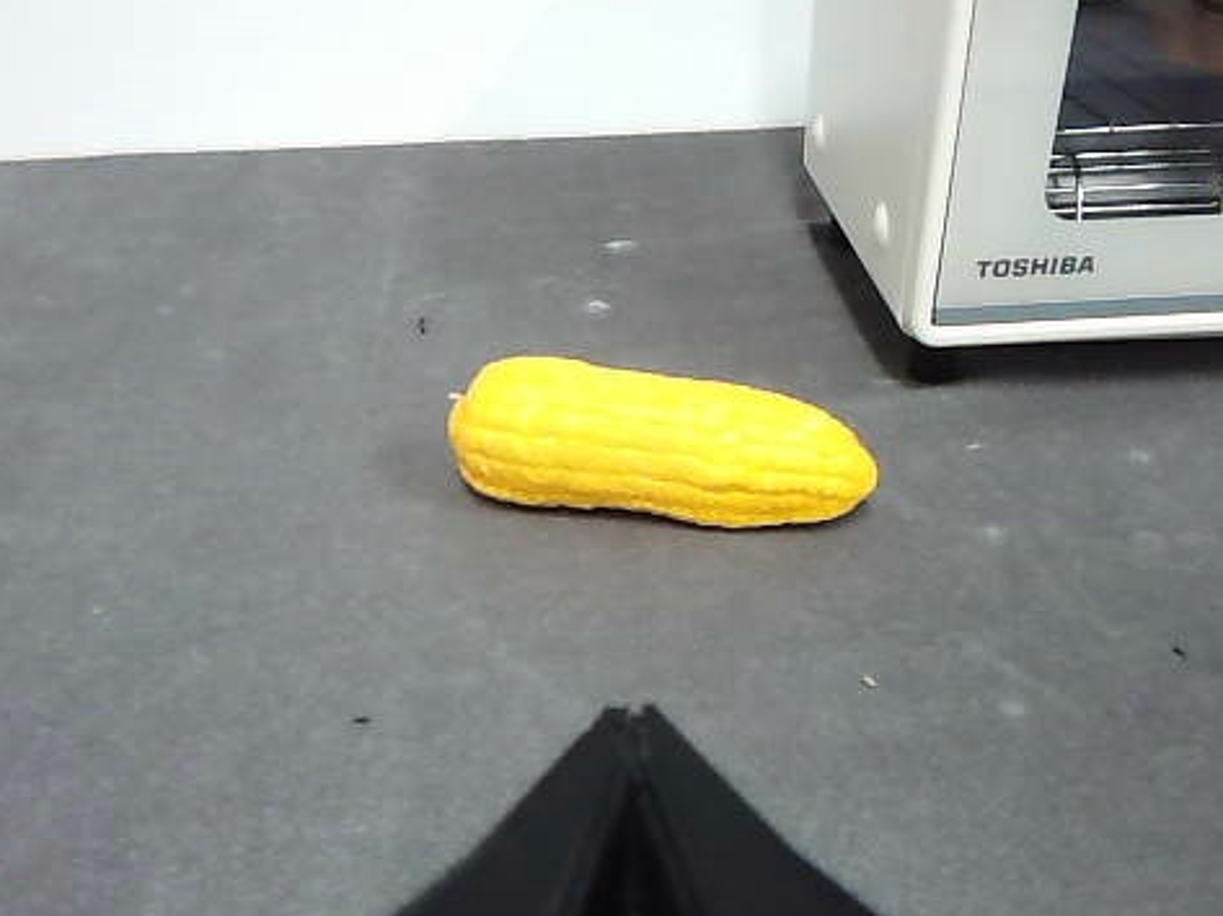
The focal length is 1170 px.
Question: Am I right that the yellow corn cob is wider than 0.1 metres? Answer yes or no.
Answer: No

